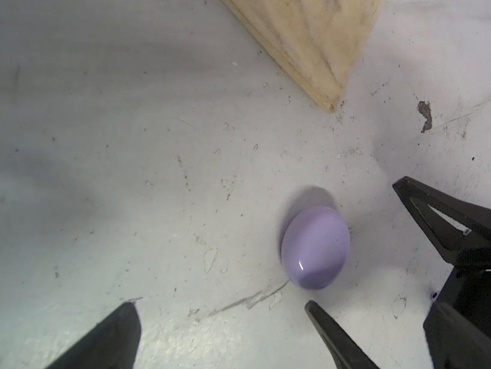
**Question:** For my lab report, what is the width of the lilac charging case at (315,237)?
**Answer:** 4.6 cm.

